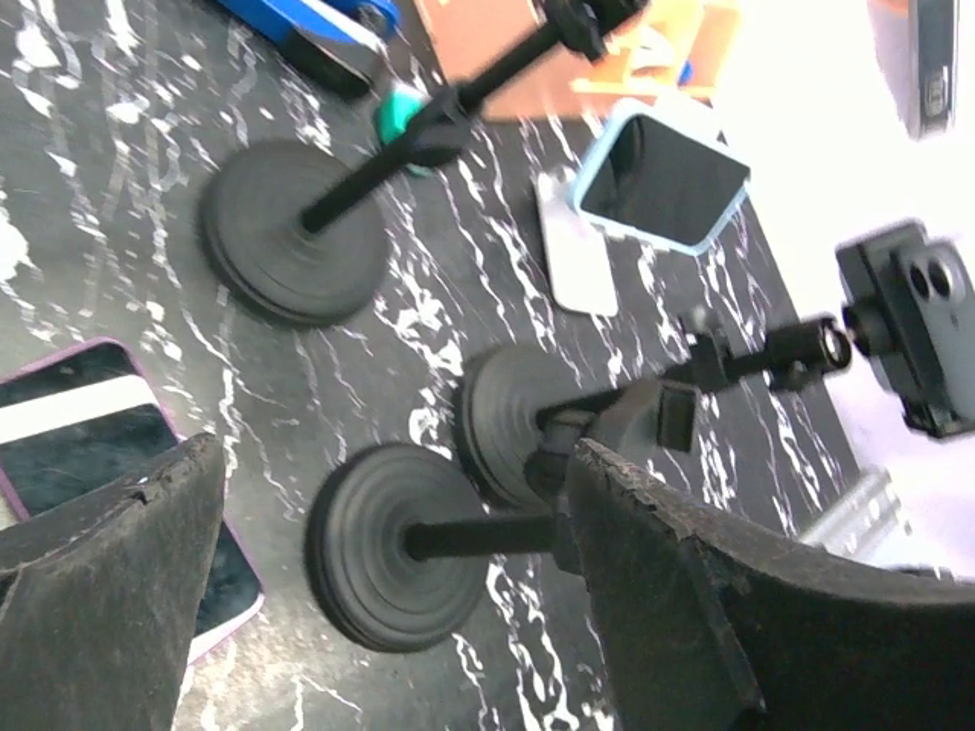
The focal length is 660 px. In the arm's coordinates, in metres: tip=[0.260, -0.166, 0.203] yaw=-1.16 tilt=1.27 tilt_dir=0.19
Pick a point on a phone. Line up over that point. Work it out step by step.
Phone: at (660, 186)
Going straight down, the gripper lands at: (160, 521)
Offset right in the picture ≈ 0.277 m
Offset up in the picture ≈ 0.227 m
Picture right, in the arm's axes = (cos(yaw), sin(yaw)) = (cos(-1.16), sin(-1.16)) = (0.399, -0.917)
Picture up, in the arm's axes = (-sin(yaw), cos(yaw)) = (0.917, 0.399)
Move = offset right * picture right + offset up * picture up = 0.277 * (0.399, -0.917) + 0.227 * (0.917, 0.399) = (0.319, -0.163) m
Goal = tip + move = (0.260, -0.166) + (0.319, -0.163) = (0.579, -0.329) m
Length of the move = sqrt(0.319^2 + (-0.163)^2) = 0.358 m
Lined up to begin with (within 0.02 m)? 0.358 >= 0.02, so no
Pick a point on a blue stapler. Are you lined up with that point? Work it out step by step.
Blue stapler: at (328, 37)
Going straight down, the gripper lands at: (160, 521)
Offset right in the picture ≈ 0.060 m
Offset up in the picture ≈ 0.290 m
Picture right, in the arm's axes = (cos(yaw), sin(yaw)) = (cos(-1.16), sin(-1.16)) = (0.399, -0.917)
Picture up, in the arm's axes = (-sin(yaw), cos(yaw)) = (0.917, 0.399)
Move = offset right * picture right + offset up * picture up = 0.060 * (0.399, -0.917) + 0.290 * (0.917, 0.399) = (0.290, 0.061) m
Goal = tip + move = (0.260, -0.166) + (0.290, 0.061) = (0.550, -0.105) m
Length of the move = sqrt(0.290^2 + 0.061^2) = 0.296 m
Lined up (within 0.02 m)? 0.296 >= 0.02, so no
